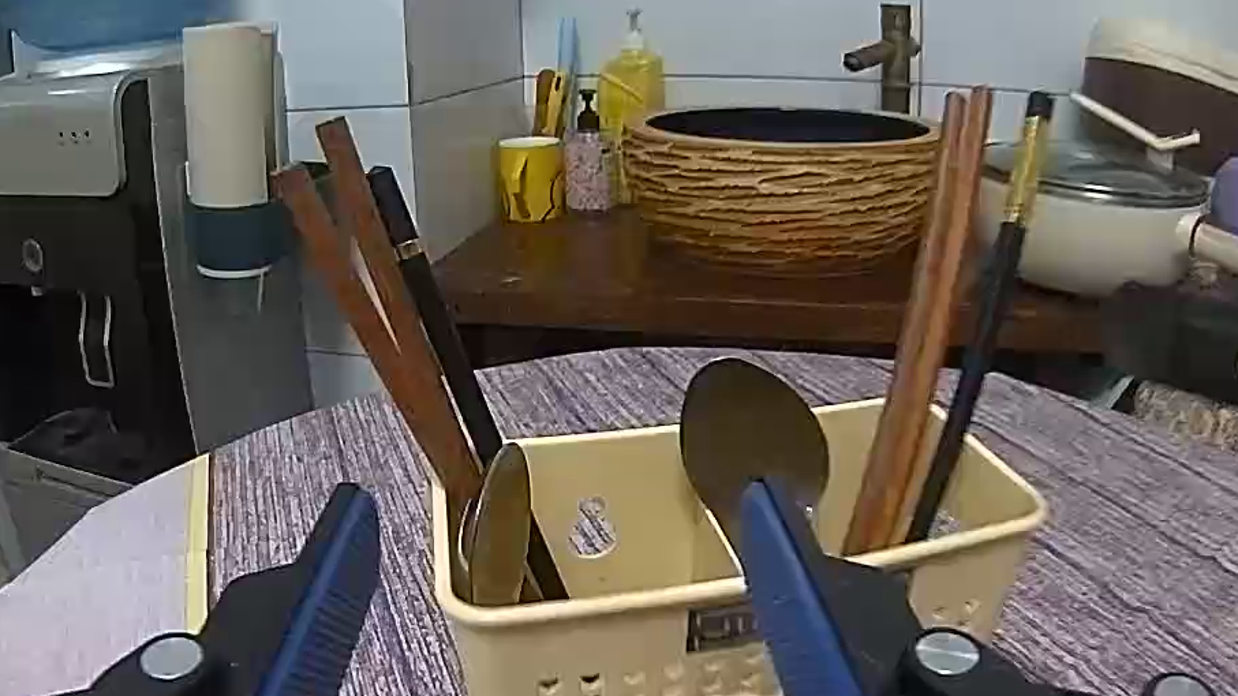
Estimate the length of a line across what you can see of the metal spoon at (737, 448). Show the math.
Physical size ≈ 3.6 cm
Edge pixels: (687, 471), (814, 414)
Size in pixels = √((814 - 687)² + (471 - 414)²) = 139 px
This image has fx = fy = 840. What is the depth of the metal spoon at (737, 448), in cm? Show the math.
Depth = focal length × physical size / size in pixels = 840 × 3.6 / 139 = 21.8 cm
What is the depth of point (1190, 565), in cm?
33.8
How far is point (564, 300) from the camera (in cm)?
82.6
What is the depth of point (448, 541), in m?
0.175
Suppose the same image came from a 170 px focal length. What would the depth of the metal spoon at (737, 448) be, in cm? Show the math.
Depth = focal length × physical size / size in pixels = 170 × 3.6 / 139 = 4.4 cm
